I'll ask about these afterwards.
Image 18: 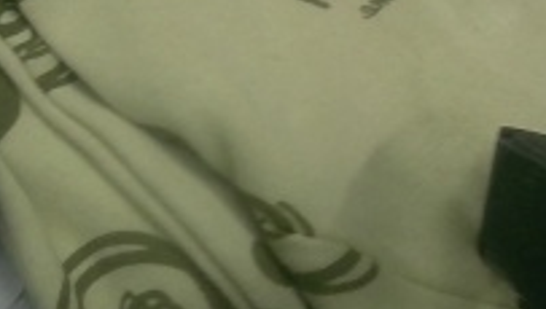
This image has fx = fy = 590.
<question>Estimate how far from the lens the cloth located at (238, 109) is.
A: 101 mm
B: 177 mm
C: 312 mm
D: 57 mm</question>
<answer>A</answer>
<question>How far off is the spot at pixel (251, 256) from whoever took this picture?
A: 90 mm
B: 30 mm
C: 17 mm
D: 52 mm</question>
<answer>A</answer>
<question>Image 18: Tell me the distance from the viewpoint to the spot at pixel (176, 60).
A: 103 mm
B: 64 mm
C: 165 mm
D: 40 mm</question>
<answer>A</answer>
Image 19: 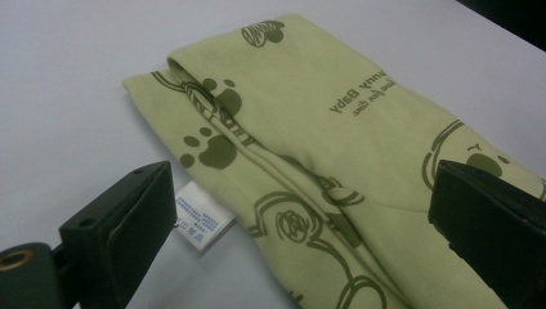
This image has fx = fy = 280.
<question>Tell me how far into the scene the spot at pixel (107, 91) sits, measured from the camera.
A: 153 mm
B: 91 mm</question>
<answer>A</answer>
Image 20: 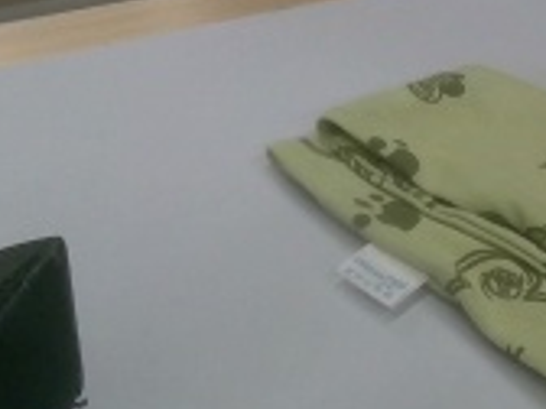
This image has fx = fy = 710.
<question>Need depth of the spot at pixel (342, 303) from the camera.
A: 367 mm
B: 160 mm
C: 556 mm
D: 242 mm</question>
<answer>D</answer>
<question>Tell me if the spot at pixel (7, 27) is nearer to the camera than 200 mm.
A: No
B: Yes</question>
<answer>A</answer>
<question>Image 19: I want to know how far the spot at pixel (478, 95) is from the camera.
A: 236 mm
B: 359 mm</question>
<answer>A</answer>
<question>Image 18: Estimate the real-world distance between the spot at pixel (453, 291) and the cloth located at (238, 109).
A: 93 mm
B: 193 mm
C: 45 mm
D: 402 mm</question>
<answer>C</answer>
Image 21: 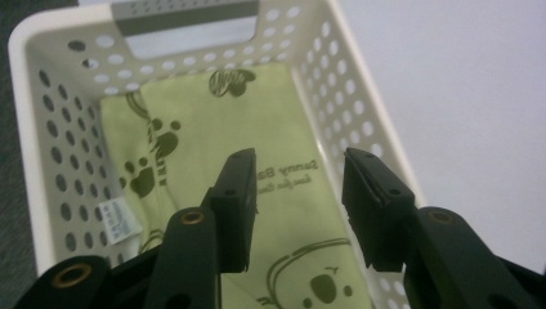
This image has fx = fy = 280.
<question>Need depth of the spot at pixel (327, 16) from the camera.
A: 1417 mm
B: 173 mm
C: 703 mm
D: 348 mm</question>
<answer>B</answer>
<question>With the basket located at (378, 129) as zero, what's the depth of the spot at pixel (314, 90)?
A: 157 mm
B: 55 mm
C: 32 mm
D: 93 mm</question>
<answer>B</answer>
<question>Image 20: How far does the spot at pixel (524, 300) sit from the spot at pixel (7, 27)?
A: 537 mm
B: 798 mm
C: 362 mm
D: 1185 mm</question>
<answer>C</answer>
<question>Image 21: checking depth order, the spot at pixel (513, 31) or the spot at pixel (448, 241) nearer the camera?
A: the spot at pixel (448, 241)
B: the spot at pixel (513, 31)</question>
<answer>A</answer>
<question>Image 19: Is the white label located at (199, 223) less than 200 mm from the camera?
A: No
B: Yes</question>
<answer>B</answer>
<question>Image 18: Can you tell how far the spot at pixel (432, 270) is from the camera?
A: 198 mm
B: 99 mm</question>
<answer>B</answer>
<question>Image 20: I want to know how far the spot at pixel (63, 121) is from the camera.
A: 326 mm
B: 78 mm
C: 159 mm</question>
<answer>A</answer>
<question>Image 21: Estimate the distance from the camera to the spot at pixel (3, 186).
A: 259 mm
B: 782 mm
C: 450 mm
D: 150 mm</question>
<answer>B</answer>
